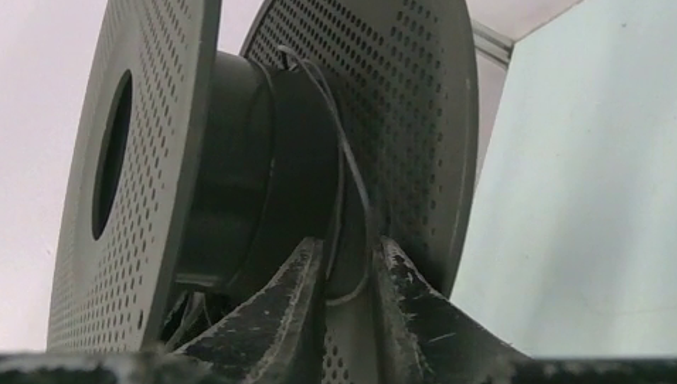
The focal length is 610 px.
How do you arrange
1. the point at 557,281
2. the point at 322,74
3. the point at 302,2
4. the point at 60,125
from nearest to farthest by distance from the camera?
1. the point at 322,74
2. the point at 302,2
3. the point at 557,281
4. the point at 60,125

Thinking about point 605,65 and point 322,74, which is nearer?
point 322,74

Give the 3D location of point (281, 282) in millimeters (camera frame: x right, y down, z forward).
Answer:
(-11, 17, 113)

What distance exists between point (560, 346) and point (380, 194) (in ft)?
1.48

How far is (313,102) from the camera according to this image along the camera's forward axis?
0.18 m

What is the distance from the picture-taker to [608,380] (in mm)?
34

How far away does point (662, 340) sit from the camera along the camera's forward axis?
443 millimetres

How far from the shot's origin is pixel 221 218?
165 millimetres

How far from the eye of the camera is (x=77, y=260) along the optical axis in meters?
0.20

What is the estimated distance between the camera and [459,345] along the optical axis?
0.08 meters

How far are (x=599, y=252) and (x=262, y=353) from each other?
0.52m

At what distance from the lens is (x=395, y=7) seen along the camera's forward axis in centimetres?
15.9

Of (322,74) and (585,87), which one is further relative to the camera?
(585,87)

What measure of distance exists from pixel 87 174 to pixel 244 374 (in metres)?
0.17

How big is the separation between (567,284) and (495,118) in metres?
0.36

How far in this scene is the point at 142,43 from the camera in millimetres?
163

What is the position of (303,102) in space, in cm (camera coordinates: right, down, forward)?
(-1.0, -2.6, 17.7)

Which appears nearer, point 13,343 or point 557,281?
point 557,281

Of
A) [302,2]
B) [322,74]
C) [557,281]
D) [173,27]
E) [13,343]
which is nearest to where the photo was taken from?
[173,27]

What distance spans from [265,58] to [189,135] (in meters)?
0.12

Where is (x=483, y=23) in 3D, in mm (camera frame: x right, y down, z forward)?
(211, -245, 877)

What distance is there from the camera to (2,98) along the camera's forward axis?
661 mm

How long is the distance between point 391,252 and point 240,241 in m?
0.05
